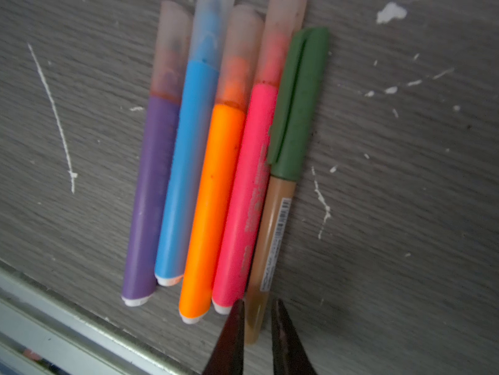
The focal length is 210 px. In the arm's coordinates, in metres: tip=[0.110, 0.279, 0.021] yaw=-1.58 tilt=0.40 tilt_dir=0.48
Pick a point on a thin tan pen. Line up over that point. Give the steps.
Thin tan pen: pixel (269, 244)
Going straight down, the gripper lands at: (265, 307)
Offset right in the picture ≈ 0.002 m
Offset up in the picture ≈ 0.028 m
Picture right, in the arm's axes = (cos(yaw), sin(yaw)) = (cos(-1.58), sin(-1.58)) = (-0.009, -1.000)
Picture up, in the arm's axes = (-sin(yaw), cos(yaw)) = (1.000, -0.009)
Move = offset right × picture right + offset up × picture up = 0.002 × (-0.009, -1.000) + 0.028 × (1.000, -0.009) = (0.028, -0.002) m
Goal = tip + move = (0.110, 0.279) + (0.028, -0.002) = (0.138, 0.277) m
Distance to move = √(0.028² + (-0.002)²) = 0.028 m
Already lined up (within 0.02 m)? 0.028 ≥ 0.02, so no
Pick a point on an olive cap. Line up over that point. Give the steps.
Olive cap: pixel (297, 107)
Going straight down, the gripper lands at: (265, 307)
Offset right in the picture ≈ 0.013 m
Offset up in the picture ≈ 0.081 m
Picture right, in the arm's axes = (cos(yaw), sin(yaw)) = (cos(-1.58), sin(-1.58)) = (-0.009, -1.000)
Picture up, in the arm's axes = (-sin(yaw), cos(yaw)) = (1.000, -0.009)
Move = offset right × picture right + offset up × picture up = 0.013 × (-0.009, -1.000) + 0.081 × (1.000, -0.009) = (0.081, -0.014) m
Goal = tip + move = (0.110, 0.279) + (0.081, -0.014) = (0.191, 0.265) m
Distance to move = √(0.081² + (-0.014)²) = 0.082 m
Already lined up (within 0.02 m)? 0.082 ≥ 0.02, so no
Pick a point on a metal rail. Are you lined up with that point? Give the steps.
Metal rail: pixel (38, 308)
Going straight down, the gripper lands at: (265, 307)
Offset right in the picture ≈ -0.148 m
Offset up in the picture ≈ -0.025 m
Picture right, in the arm's axes = (cos(yaw), sin(yaw)) = (cos(-1.58), sin(-1.58)) = (-0.009, -1.000)
Picture up, in the arm's axes = (-sin(yaw), cos(yaw)) = (1.000, -0.009)
Move = offset right × picture right + offset up × picture up = -0.148 × (-0.009, -1.000) + (-0.025) × (1.000, -0.009) = (-0.024, 0.148) m
Goal = tip + move = (0.110, 0.279) + (-0.024, 0.148) = (0.086, 0.427) m
Distance to move = √((-0.024)² + 0.148²) = 0.150 m
Lined up (within 0.02 m)? 0.150 ≥ 0.02, so no
